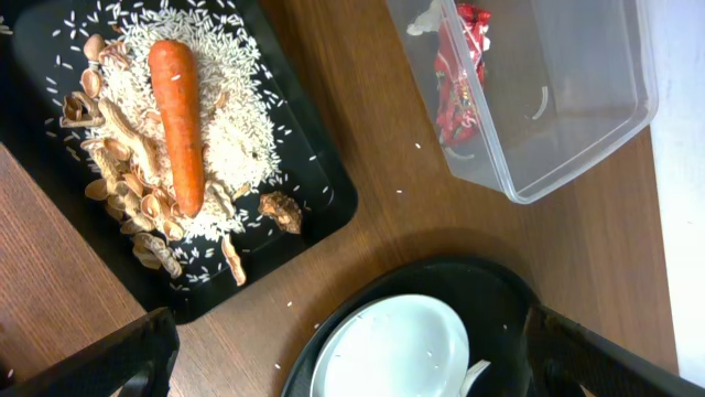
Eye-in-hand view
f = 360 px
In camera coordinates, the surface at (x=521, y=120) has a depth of 0.40 meters.
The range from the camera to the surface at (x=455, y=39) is 0.25 meters.
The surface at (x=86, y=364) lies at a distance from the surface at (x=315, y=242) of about 0.25 meters.
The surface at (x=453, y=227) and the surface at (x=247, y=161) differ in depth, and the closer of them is the surface at (x=247, y=161).
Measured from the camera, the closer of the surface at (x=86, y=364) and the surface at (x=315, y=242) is the surface at (x=86, y=364).
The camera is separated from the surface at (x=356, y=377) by 0.38 meters.
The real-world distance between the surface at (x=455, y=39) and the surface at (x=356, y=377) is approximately 0.34 meters.
